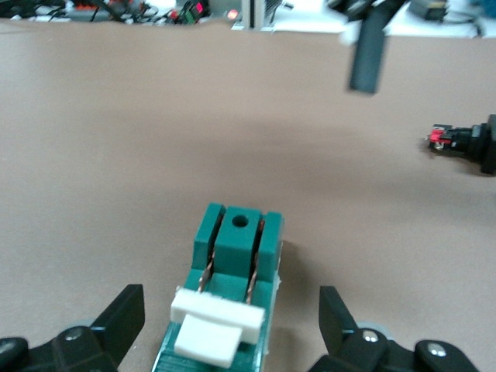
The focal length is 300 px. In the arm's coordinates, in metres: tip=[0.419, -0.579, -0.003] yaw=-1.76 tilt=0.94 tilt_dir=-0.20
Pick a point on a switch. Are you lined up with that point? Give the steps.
Switch: at (232, 271)
Spot straight below the gripper: (231, 302)
Gap right in the picture ≈ 0.002 m
Gap up in the picture ≈ 0.002 m
Picture right, in the arm's axes = (cos(yaw), sin(yaw)) = (cos(-1.76), sin(-1.76)) = (-0.188, -0.982)
Picture up, in the arm's axes = (-sin(yaw), cos(yaw)) = (0.982, -0.188)
Move = gap right × picture right + gap up × picture up = 0.002 × (-0.188, -0.982) + 0.002 × (0.982, -0.188) = (0.002, -0.002) m
Target = tip + move = (0.419, -0.579) + (0.002, -0.002) = (0.421, -0.581) m
Length of the move = √(0.002² + (-0.002)²) = 0.003 m
Lined up (within 0.02 m)? 0.003 < 0.02, so yes
